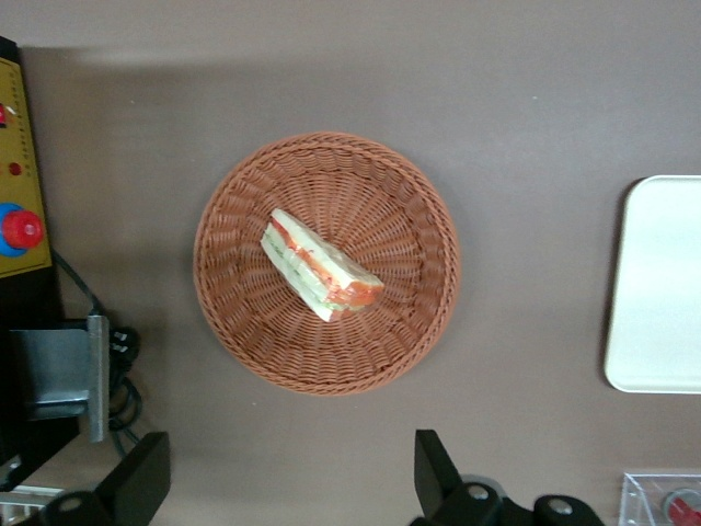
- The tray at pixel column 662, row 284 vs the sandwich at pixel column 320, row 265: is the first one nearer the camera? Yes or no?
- no
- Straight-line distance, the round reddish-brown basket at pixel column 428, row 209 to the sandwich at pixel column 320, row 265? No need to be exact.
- 13 centimetres
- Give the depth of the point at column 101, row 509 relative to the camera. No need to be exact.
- 9 centimetres
